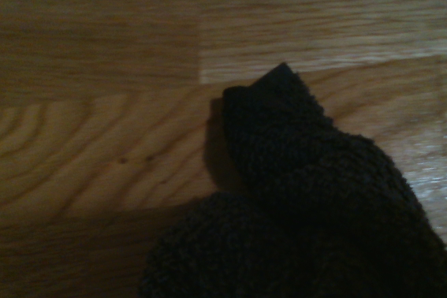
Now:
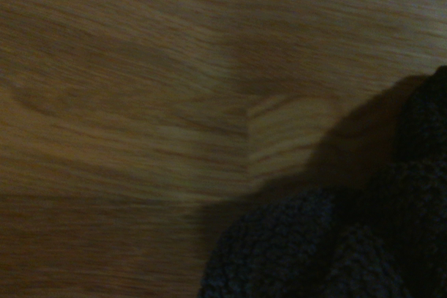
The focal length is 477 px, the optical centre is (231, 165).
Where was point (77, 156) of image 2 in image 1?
out of view
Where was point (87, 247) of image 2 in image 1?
out of view
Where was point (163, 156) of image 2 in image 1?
out of view
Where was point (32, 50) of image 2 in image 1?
out of view
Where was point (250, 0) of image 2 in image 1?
out of view
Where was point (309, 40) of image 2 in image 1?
out of view
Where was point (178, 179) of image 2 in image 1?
out of view
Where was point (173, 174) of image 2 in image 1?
out of view
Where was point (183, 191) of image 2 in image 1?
out of view
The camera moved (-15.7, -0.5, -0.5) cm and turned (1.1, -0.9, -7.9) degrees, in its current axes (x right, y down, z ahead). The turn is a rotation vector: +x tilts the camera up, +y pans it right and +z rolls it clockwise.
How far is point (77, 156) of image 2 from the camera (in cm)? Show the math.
In image 1: out of view, so can't triangulate
Depth ≈ 22.8 cm
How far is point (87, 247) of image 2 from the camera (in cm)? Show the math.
In image 1: out of view, so can't triangulate
Depth ≈ 22.3 cm
